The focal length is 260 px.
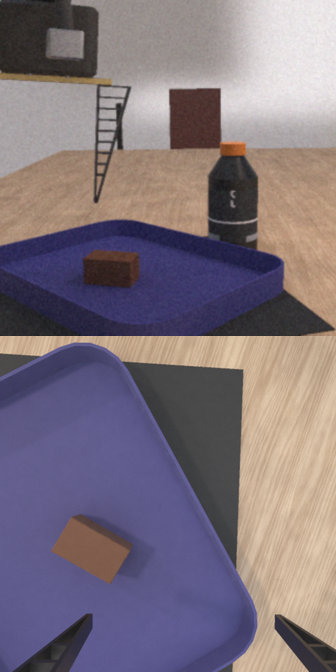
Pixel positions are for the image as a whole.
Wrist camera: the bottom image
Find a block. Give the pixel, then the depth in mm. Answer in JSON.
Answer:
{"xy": [92, 548], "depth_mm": 180}

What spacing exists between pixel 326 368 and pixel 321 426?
0.163 feet

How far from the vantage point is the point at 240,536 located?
0.220 metres

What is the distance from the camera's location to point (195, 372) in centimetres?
21.0

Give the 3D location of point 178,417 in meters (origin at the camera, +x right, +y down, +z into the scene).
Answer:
(0.009, -0.071, 0.210)

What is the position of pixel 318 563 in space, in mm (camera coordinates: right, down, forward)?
(133, 53, 226)

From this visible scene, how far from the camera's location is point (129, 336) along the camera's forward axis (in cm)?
20.6

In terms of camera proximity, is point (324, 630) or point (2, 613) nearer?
point (2, 613)

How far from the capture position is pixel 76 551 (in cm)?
17.9

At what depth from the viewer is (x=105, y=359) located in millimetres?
193

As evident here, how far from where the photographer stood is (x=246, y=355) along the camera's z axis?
0.214 m

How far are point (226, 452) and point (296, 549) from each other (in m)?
0.105

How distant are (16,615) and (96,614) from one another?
6.3cm

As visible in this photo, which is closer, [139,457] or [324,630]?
[139,457]

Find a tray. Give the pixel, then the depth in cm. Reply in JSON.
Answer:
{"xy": [128, 489], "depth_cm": 20.6}

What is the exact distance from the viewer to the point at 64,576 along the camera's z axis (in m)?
0.205

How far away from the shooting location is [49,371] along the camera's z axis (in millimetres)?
193

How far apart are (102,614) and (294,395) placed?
0.244 meters
